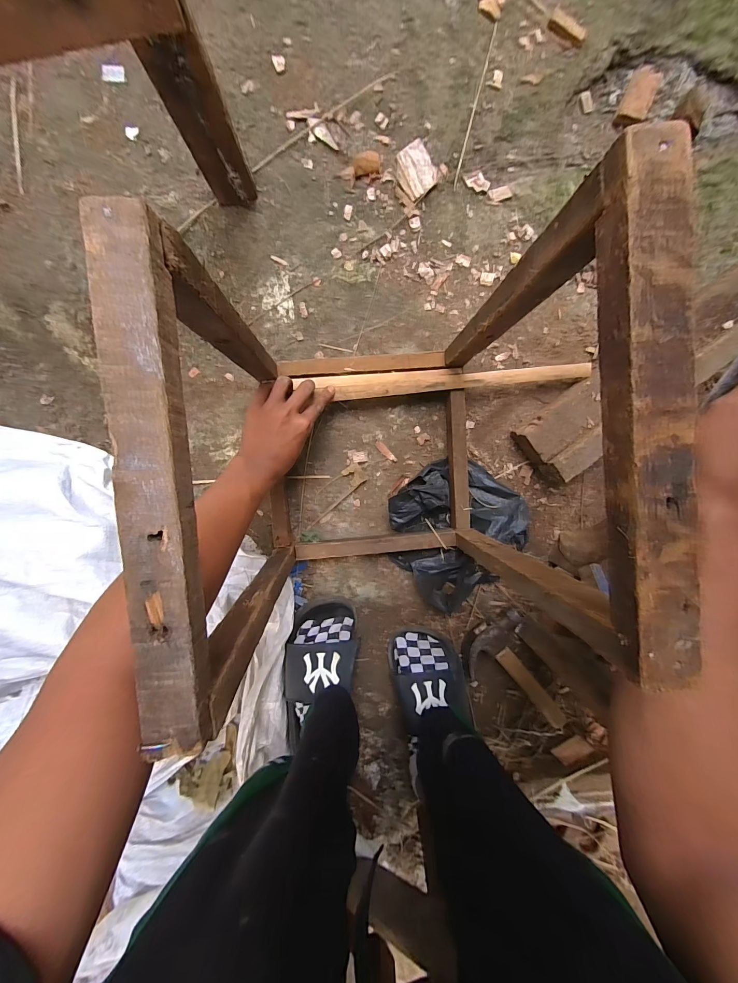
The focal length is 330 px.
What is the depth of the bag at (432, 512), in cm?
50.8
